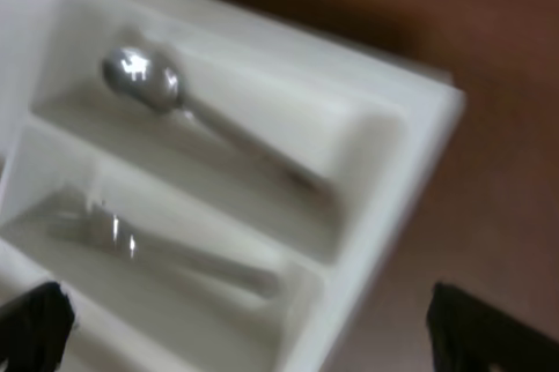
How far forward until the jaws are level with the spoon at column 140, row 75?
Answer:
The spoon at column 140, row 75: 8.7 in.
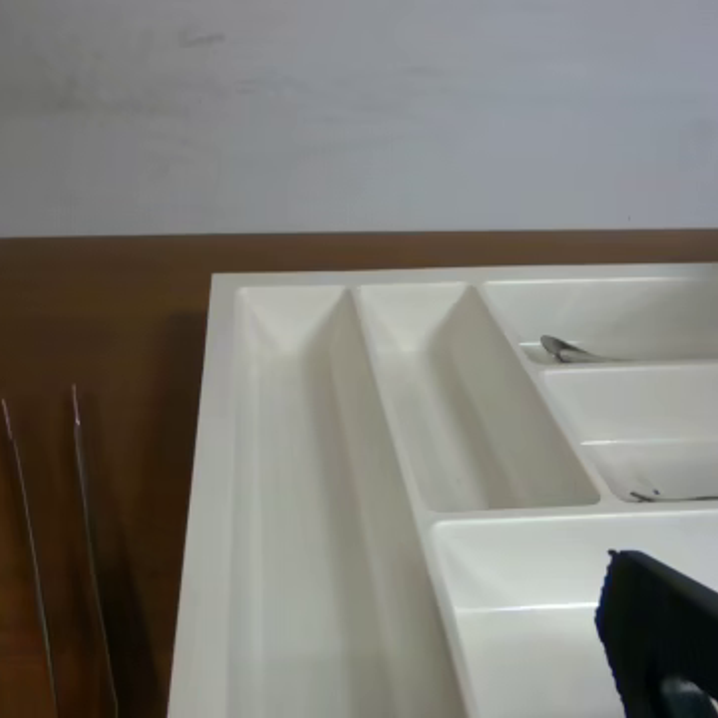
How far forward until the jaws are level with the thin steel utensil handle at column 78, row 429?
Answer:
The thin steel utensil handle at column 78, row 429: 9.8 in.
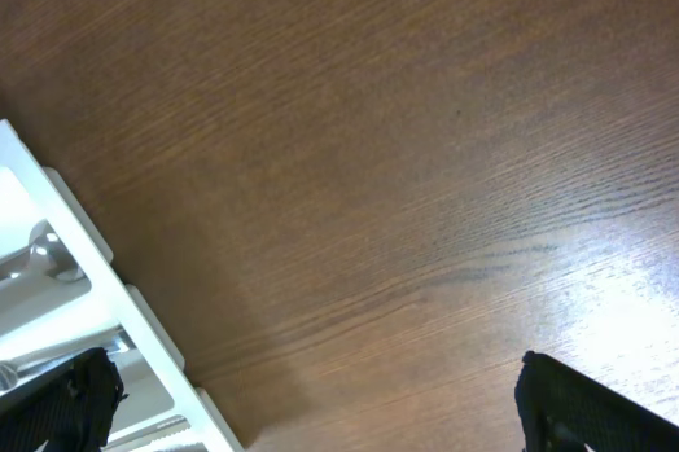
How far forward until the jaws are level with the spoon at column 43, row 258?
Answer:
The spoon at column 43, row 258: 8.2 in.
